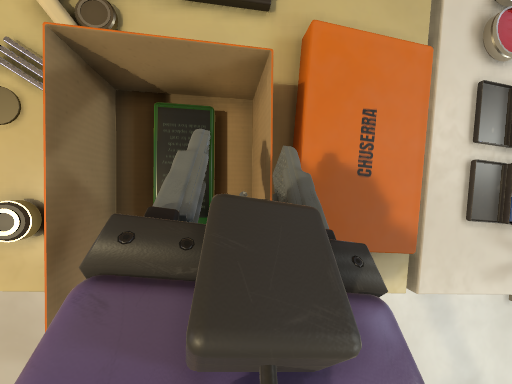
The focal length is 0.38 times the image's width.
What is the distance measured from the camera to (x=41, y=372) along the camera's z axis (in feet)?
0.132

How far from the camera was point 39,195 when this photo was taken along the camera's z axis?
0.271m

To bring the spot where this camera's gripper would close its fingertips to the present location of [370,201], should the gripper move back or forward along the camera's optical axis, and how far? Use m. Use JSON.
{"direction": "forward", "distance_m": 0.153}

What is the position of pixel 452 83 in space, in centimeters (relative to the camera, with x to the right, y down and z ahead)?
(34.5, -19.0, 37.0)

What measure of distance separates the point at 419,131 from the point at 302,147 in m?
0.190

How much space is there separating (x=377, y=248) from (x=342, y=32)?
1.031 ft

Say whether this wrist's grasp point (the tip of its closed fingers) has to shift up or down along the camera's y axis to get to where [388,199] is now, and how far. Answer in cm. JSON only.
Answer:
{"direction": "down", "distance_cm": 3.9}

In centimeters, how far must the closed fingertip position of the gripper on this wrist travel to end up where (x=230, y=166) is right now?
15.3

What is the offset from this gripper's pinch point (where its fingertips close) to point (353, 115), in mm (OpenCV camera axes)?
(149, -82, 146)

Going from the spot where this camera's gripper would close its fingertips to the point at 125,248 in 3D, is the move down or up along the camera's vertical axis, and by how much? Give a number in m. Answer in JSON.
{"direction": "down", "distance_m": 0.044}

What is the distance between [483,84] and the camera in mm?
377

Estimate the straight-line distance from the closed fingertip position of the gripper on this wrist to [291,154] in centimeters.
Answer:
3.5

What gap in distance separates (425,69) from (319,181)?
0.792 feet

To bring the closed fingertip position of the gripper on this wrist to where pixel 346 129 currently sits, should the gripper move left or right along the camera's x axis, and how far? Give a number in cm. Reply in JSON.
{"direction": "right", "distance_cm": 13.8}

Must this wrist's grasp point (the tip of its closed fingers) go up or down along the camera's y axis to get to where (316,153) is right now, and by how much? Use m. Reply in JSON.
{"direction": "up", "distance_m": 0.026}

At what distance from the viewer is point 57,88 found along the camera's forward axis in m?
0.181

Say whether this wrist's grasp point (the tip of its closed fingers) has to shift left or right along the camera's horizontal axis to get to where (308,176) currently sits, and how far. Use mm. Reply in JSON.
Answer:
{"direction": "right", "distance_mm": 41}

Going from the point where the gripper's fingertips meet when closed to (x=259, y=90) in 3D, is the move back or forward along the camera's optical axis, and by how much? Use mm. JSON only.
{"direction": "forward", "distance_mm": 101}

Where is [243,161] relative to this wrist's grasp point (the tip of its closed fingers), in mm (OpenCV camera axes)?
(-10, -17, 153)

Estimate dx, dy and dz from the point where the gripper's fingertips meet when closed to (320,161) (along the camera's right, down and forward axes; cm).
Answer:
(9.9, -1.5, 13.9)
